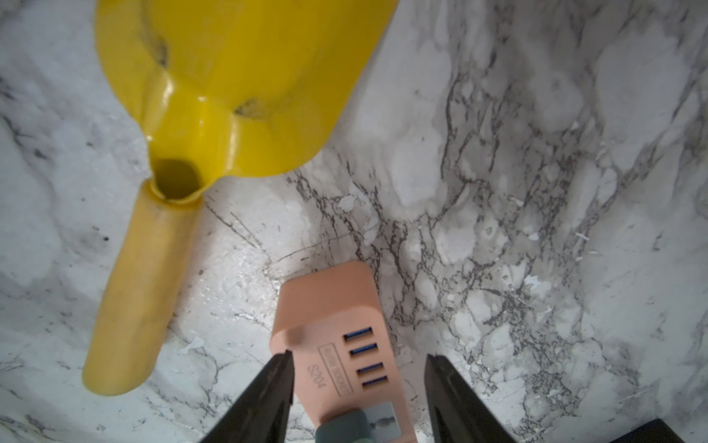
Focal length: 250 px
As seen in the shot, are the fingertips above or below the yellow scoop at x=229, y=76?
Below
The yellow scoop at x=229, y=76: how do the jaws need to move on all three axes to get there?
Left by 0.033 m / up by 0.091 m / forward by 0.012 m
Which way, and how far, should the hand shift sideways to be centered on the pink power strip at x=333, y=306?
Left by 0.010 m
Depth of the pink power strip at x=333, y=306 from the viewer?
0.102 m
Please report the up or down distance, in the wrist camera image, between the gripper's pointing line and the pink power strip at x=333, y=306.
Up by 0.014 m
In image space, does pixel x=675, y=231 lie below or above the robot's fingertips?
Above
